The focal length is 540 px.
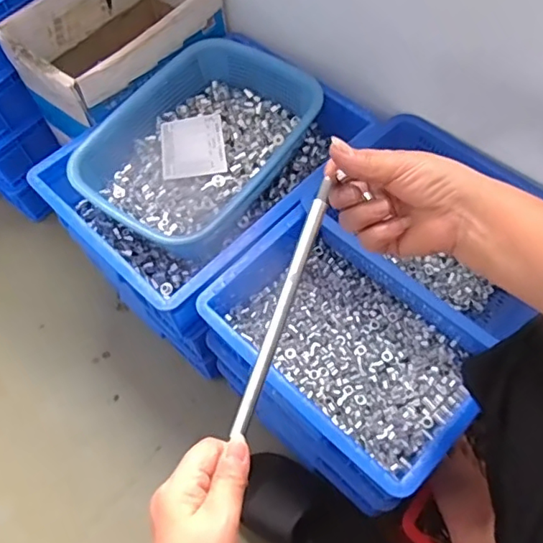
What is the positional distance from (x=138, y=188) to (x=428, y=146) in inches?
16.21

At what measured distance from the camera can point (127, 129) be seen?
0.79 m

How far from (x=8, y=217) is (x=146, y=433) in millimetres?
538

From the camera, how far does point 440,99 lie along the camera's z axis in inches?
28.98

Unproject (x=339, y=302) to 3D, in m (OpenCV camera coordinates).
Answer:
(0.090, 0.041, 0.722)

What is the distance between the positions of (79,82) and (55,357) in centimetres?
47.2

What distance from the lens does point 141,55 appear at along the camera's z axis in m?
0.75

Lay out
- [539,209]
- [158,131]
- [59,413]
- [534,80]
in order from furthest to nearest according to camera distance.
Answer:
[59,413]
[158,131]
[534,80]
[539,209]

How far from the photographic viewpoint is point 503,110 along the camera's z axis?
2.274 feet

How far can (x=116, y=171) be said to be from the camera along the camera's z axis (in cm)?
78.4

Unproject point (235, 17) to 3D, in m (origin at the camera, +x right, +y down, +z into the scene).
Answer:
(-0.060, -0.422, 0.868)

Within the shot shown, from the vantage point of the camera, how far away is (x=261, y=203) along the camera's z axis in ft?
2.54

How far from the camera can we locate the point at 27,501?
83.8cm

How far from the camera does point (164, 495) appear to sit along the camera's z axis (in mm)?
371

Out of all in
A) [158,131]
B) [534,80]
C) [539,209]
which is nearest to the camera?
[539,209]

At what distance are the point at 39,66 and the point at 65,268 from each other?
1.324ft

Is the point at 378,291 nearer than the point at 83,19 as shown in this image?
Yes

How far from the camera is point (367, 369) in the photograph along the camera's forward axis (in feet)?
2.19

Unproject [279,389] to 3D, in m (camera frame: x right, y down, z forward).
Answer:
(0.008, 0.127, 0.589)

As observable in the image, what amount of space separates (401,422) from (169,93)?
1.908 ft

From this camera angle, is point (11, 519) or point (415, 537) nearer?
point (415, 537)

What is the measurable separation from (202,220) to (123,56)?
254 mm

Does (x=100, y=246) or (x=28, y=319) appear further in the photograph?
(x=28, y=319)
